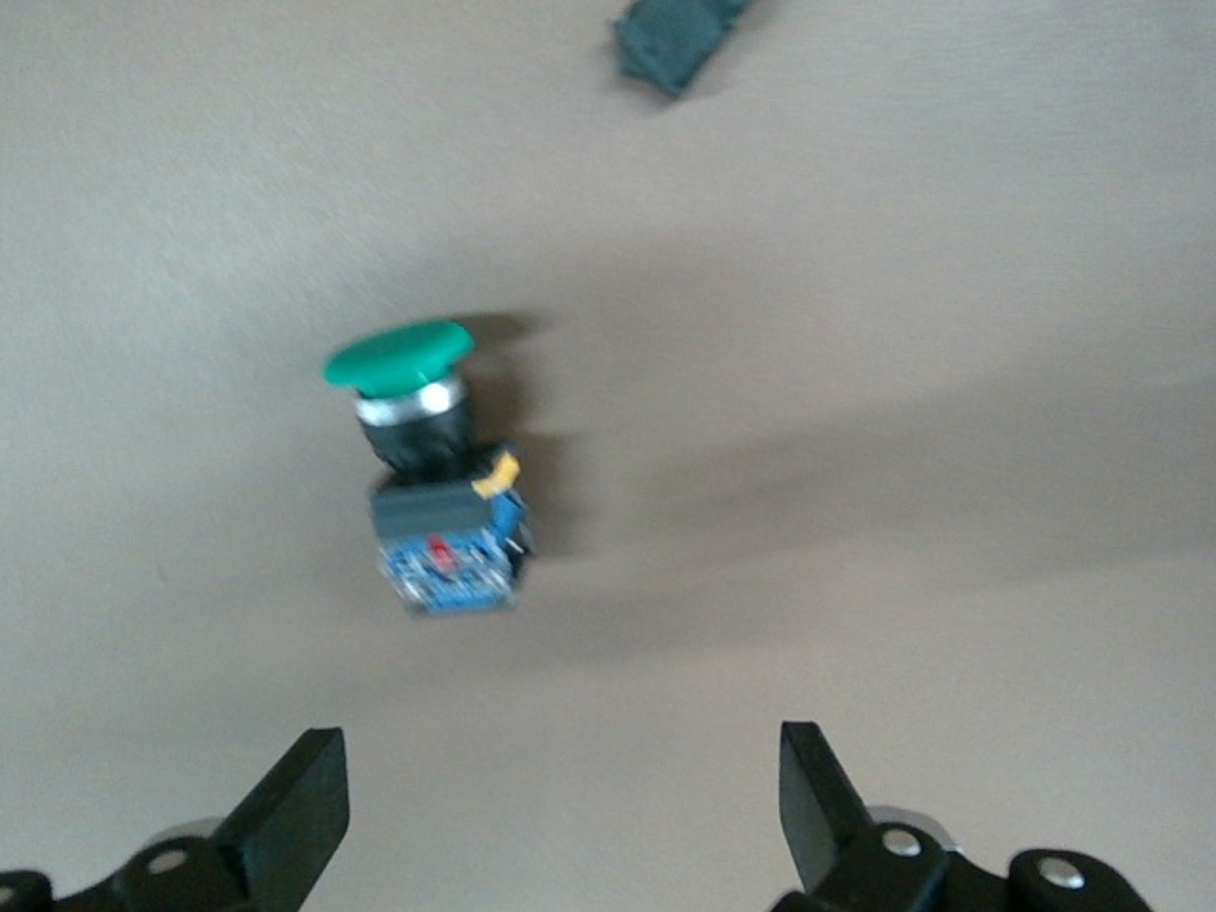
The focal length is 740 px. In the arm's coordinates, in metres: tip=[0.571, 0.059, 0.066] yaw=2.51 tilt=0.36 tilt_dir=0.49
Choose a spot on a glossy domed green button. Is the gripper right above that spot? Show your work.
Glossy domed green button: pixel (386, 365)
Where the gripper would land: (618, 570)
Gap right in the image ≈ -0.055 m
Gap up in the image ≈ 0.073 m
Image right, in the arm's axes = (cos(yaw), sin(yaw)) = (cos(2.51), sin(2.51)) = (-0.807, 0.590)
Image up, in the arm's axes = (-sin(yaw), cos(yaw)) = (-0.590, -0.807)
Move = gap right × image right + gap up × image up = -0.055 × (-0.807, 0.590) + 0.073 × (-0.590, -0.807) = (0.001, -0.091) m
Target = tip + move = (0.571, 0.059) + (0.001, -0.091) = (0.572, -0.032) m
Length of the move = √(0.001² + (-0.091)²) = 0.091 m
Lined up (within 0.02 m)? 0.091 ≥ 0.02, so no
